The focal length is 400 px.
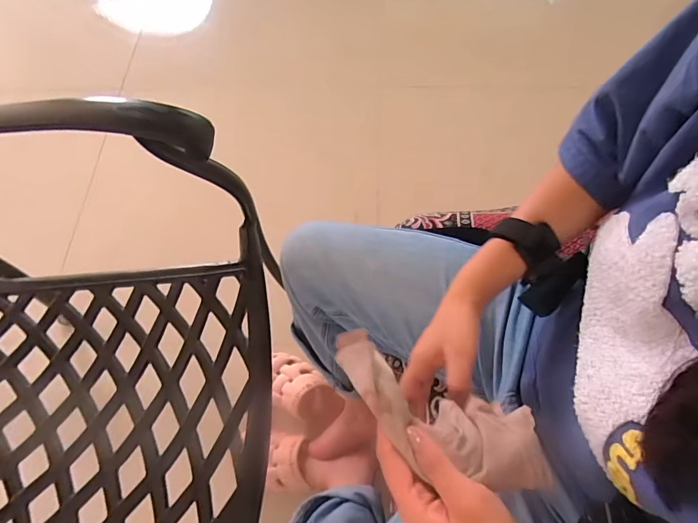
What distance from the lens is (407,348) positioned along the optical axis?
51.8cm

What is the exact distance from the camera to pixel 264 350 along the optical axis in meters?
0.536

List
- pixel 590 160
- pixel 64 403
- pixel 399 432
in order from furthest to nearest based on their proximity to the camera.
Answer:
pixel 64 403, pixel 590 160, pixel 399 432

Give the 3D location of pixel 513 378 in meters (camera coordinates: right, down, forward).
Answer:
(0.169, 0.120, 0.414)

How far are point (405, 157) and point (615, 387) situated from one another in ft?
2.893

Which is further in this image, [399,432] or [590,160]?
[590,160]

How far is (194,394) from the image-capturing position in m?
0.520

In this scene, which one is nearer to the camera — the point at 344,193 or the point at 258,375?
the point at 258,375

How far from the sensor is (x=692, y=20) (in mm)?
262

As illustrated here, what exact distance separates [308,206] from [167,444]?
0.829 m

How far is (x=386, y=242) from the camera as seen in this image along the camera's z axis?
0.546 meters

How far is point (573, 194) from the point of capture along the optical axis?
36.0 cm

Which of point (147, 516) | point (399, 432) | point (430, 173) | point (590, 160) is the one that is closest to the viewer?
point (399, 432)

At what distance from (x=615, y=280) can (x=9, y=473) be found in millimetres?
703

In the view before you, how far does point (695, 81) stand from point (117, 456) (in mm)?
659

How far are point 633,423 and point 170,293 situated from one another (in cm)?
54.1

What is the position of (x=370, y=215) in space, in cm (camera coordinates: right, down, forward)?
(6.4, -13.6, 119.4)

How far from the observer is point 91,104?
16.12 inches

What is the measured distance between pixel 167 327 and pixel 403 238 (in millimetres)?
350

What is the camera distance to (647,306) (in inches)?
10.34

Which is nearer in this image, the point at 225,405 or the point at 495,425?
the point at 495,425

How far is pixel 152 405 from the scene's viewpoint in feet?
1.730

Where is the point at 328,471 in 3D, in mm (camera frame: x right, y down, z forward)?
(-38, 384, 740)
